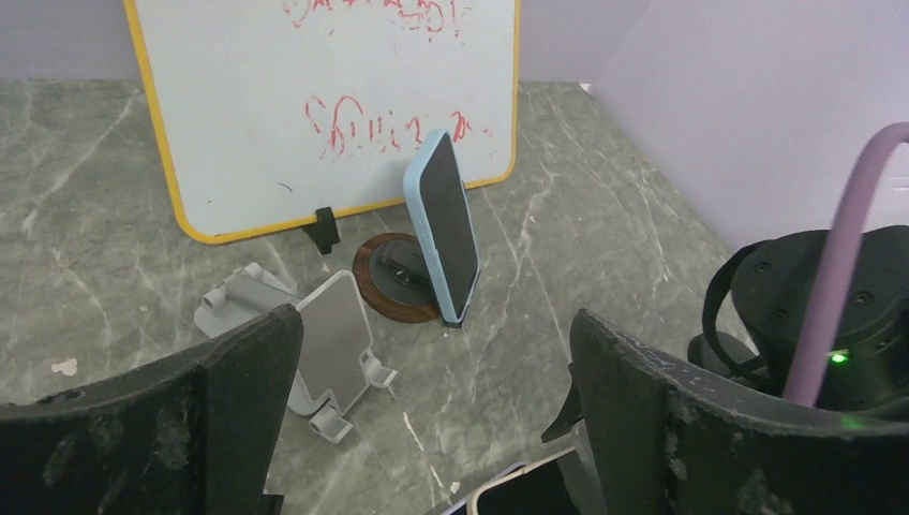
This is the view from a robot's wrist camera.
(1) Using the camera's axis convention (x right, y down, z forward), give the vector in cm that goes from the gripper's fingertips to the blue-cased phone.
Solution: (-0.8, -7.0, 17.2)
